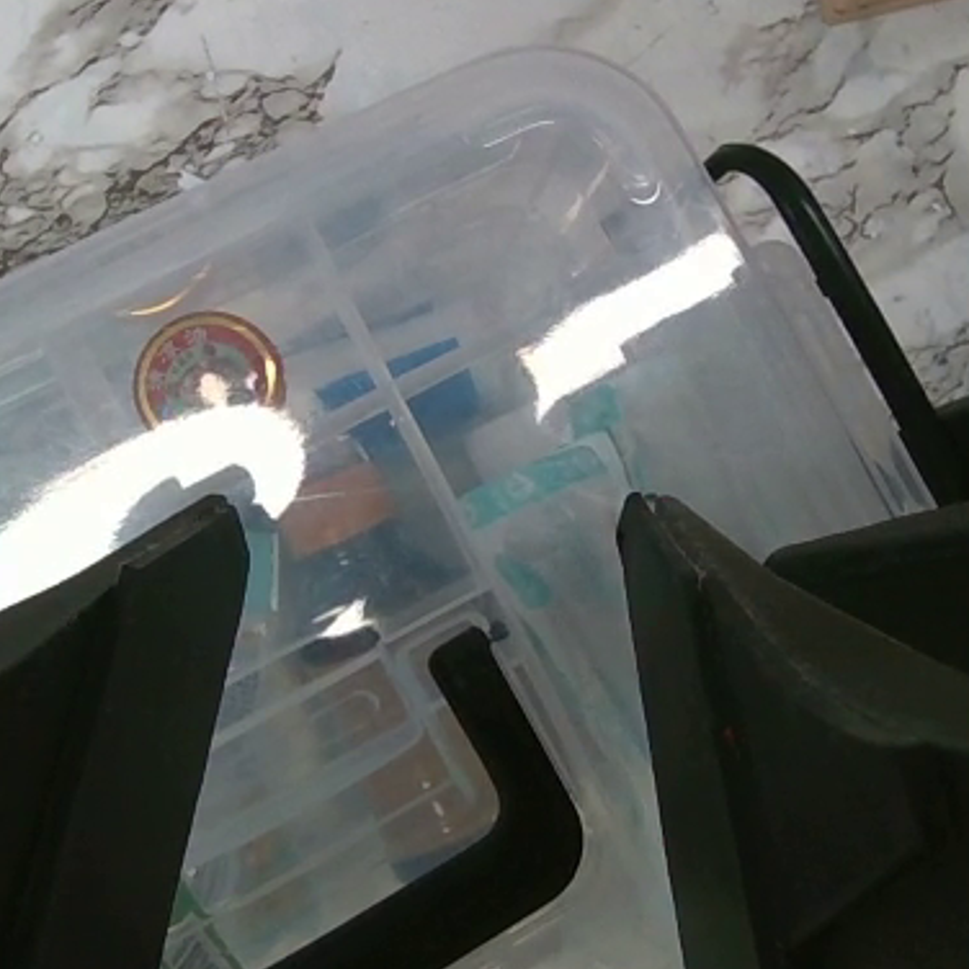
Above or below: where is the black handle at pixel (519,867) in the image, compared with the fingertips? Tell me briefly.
In the image, the black handle at pixel (519,867) is below the fingertips.
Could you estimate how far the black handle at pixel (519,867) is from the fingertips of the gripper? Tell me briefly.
2.1 inches from the fingertips.
